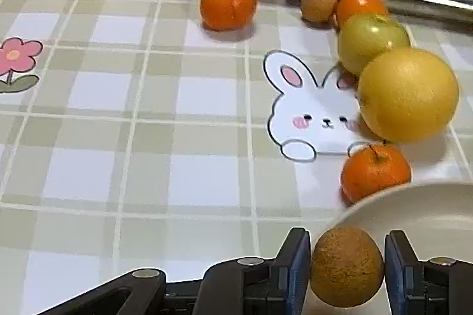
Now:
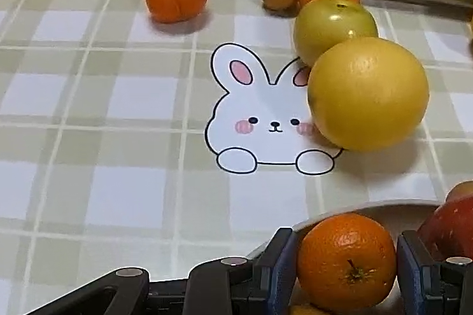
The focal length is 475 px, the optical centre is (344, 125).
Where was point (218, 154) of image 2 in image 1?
[281, 145]
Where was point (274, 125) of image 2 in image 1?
[326, 121]
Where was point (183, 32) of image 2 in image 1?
[235, 39]
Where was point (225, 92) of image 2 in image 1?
[279, 93]
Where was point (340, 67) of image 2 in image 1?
[390, 72]
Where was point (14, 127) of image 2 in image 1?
[86, 120]
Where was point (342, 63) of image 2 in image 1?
[392, 68]
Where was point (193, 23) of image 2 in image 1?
[242, 31]
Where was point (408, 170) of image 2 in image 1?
[440, 160]
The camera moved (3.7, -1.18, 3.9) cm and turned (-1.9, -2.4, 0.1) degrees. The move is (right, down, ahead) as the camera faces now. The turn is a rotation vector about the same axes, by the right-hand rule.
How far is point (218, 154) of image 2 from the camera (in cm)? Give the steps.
Same point in image 1: (281, 145)
Lens distortion: small
Without the rotation = (281, 145) rotated by (1.9, 2.4, -0.1) degrees = (301, 129)
Parallax in x = 301 - 218 = 83 px
Pixels from centre = 301 - 344 = -43 px
Depth = (focal length · move right - pixels from centre · move ahead) / parallax = (475 · 3.7 - (-43) · 3.9) / 83 = (1757.5 - (-167.7)) / 83 = 1925.2 / 83 = 23.2 cm
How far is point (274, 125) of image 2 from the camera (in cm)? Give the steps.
Same point in image 1: (326, 121)
Lens distortion: small
Without the rotation = (326, 121) rotated by (1.9, 2.4, -0.1) degrees = (346, 105)
Parallax in x = 346 - 274 = 72 px
Pixels from centre = 346 - 344 = 2 px
Depth = (focal length · move right - pixels from centre · move ahead) / parallax = (475 · 3.7 - 2 · 3.9) / 72 = (1757.5 - 7.8) / 72 = 1749.7 / 72 = 24.3 cm
